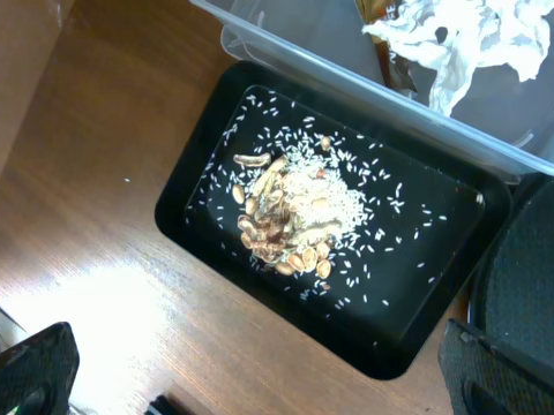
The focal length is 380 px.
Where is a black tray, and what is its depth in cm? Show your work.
Location: (374, 332)
Edges: (199, 122), (456, 292)
Size in the image = sqrt((456 - 199)^2 + (292 - 122)^2) = 308 px
Physical size: about 28.0 cm
Distance = focal length * physical size / size in the image = 380 * 28.0 / 308 = 34.5 cm
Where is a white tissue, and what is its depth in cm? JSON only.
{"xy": [498, 29], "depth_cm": 27.9}
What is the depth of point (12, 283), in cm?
50.3
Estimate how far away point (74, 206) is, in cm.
46.8
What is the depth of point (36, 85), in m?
0.495
